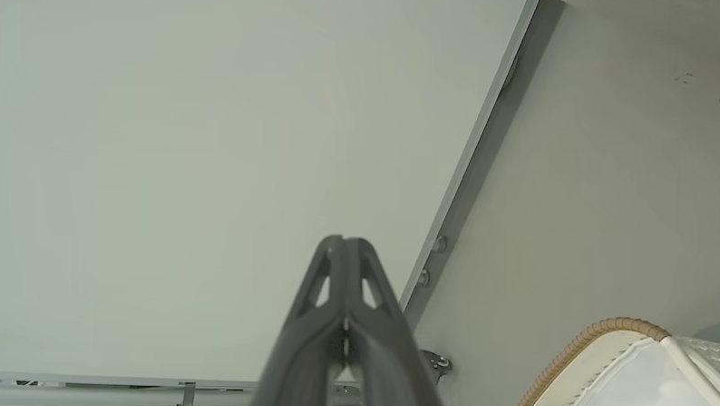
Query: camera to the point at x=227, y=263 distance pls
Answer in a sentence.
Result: The point at x=227, y=263 appears at a camera distance of 79.9 cm.
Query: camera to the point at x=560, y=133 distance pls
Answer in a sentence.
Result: The point at x=560, y=133 appears at a camera distance of 69.5 cm.
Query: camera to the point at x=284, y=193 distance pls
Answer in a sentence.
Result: The point at x=284, y=193 appears at a camera distance of 75.5 cm.
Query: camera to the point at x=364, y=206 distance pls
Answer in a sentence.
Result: The point at x=364, y=206 appears at a camera distance of 80.4 cm.
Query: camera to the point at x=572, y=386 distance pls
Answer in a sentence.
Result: The point at x=572, y=386 appears at a camera distance of 45.8 cm.
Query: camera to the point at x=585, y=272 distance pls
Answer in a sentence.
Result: The point at x=585, y=272 appears at a camera distance of 61.4 cm.
